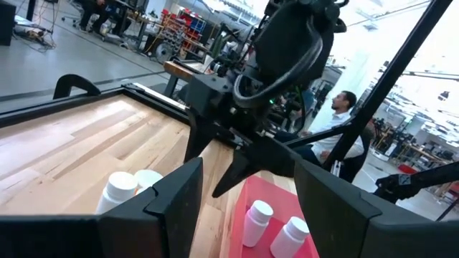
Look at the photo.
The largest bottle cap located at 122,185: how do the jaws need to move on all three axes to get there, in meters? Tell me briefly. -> 0.146 meters left, 0.107 meters down and 0.151 meters forward in the hand's frame.
